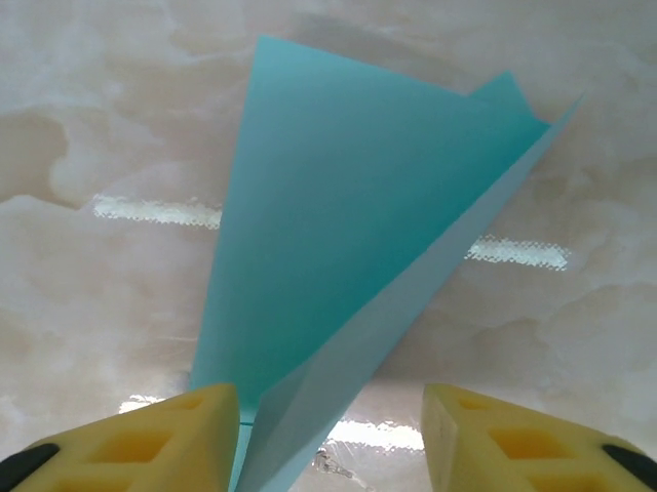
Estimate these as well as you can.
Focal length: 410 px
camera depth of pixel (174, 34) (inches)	4
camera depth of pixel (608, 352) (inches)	5
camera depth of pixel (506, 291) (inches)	4
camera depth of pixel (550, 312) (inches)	4
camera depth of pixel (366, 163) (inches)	4
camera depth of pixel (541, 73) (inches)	4
